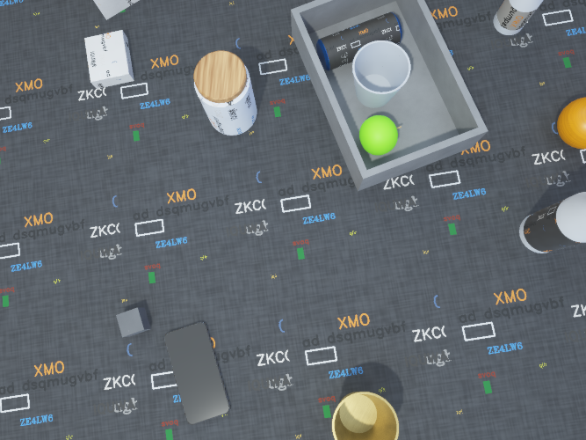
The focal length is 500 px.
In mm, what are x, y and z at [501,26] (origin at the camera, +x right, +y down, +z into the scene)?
(349, -323, 860)

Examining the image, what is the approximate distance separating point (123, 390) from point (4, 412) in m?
0.192

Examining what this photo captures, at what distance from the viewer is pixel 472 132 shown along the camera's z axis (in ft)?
2.501

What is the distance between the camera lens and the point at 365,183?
2.586 feet

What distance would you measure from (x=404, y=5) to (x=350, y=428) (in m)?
0.688

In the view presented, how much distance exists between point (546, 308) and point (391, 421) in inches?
12.06

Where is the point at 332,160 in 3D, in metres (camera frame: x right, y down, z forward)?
(0.065, -0.098, 0.837)

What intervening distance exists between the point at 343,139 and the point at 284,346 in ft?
1.097

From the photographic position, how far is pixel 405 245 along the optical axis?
0.808 metres

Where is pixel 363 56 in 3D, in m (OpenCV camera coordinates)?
(0.111, -0.256, 0.800)

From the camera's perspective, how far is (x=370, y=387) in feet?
2.519

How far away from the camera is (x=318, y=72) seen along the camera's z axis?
2.579 ft

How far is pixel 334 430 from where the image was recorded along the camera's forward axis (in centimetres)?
66.8

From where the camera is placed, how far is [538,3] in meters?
0.796

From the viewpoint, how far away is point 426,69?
0.860 meters

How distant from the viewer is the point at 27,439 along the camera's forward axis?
2.501ft

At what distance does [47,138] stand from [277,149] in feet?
1.306

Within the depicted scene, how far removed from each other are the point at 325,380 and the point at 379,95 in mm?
444
